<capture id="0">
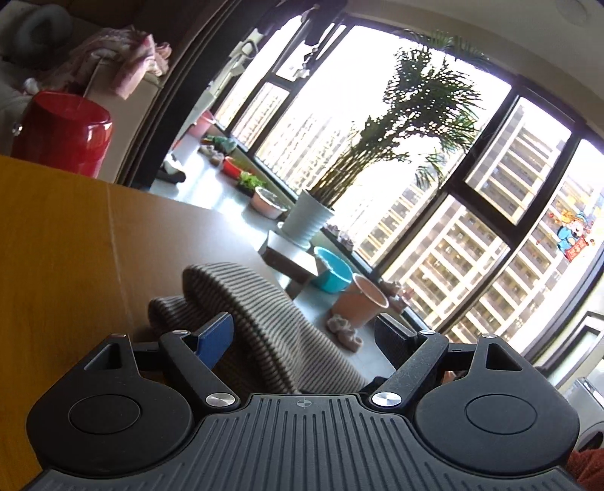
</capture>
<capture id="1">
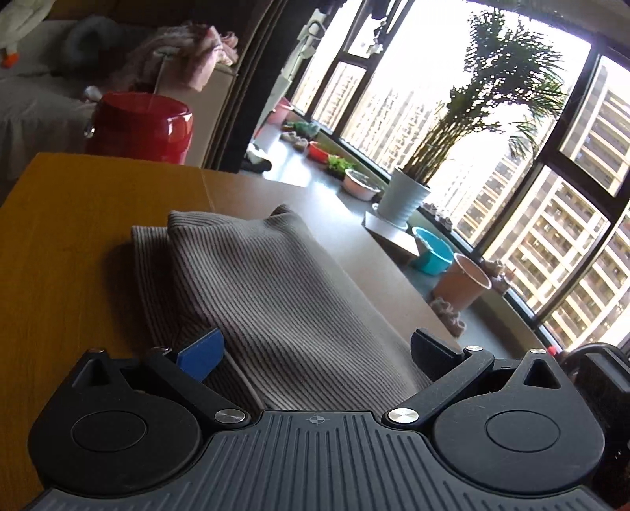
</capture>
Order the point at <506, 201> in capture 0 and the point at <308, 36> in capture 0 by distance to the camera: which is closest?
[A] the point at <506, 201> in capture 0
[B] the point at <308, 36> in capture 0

A

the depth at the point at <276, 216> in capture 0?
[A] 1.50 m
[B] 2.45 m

B

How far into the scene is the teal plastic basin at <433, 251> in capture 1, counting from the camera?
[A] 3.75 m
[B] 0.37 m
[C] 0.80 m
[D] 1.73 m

D

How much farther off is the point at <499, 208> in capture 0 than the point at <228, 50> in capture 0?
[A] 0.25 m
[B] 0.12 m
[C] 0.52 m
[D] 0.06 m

C

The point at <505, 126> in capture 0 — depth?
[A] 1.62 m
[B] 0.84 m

A

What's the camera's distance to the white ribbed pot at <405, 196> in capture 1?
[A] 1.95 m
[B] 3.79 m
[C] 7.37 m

A

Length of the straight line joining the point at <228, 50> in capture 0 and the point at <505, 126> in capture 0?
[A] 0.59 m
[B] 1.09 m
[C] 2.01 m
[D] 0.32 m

C

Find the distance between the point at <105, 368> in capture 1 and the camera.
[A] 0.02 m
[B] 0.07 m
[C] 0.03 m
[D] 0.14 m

B

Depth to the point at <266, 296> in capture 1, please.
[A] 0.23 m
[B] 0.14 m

A

